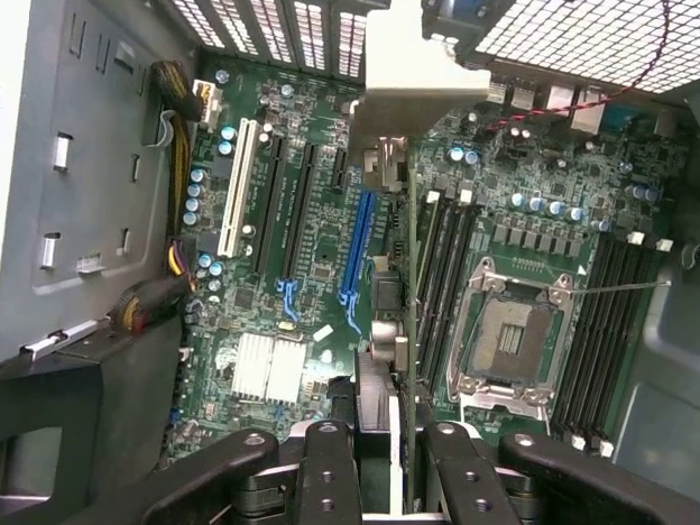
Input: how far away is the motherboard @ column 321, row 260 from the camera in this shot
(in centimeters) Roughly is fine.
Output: 29 centimeters
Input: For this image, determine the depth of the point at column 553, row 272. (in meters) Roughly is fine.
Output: 0.30 meters
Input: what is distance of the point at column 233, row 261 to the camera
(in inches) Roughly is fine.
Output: 11 inches
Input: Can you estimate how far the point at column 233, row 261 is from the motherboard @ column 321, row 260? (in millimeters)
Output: 57 millimeters
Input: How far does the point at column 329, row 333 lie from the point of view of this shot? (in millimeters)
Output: 297 millimeters
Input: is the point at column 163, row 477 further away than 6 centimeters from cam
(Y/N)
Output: Y
